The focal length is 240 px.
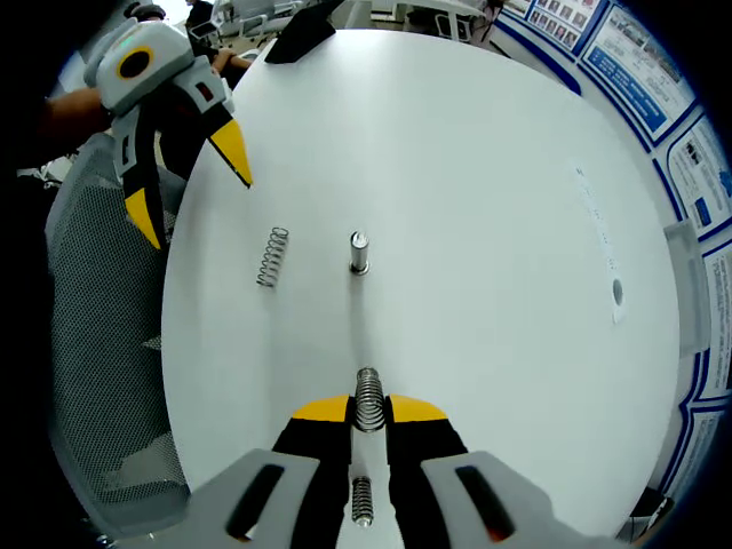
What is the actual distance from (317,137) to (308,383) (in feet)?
0.825

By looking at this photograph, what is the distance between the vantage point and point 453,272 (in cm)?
20.4

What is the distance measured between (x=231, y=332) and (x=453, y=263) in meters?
0.205

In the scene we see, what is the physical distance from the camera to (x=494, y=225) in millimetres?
219

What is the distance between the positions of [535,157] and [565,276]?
180 mm

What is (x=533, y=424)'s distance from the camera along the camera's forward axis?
17.4 cm

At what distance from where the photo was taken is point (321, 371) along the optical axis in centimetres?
18.0

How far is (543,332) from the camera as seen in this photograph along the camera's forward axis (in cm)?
19.7

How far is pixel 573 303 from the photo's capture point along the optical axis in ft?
0.676

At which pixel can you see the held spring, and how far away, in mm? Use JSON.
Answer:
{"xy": [370, 400], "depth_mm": 112}

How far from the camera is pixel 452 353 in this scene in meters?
0.188

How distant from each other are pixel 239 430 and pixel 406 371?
0.158 m

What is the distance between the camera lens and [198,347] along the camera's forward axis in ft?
0.577

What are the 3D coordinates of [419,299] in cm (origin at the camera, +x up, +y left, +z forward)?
(-1.3, -4.0, 19.7)

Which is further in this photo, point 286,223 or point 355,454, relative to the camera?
point 286,223

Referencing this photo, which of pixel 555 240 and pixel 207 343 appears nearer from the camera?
pixel 207 343

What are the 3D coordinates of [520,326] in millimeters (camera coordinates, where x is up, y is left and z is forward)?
(-41, -144, 197)
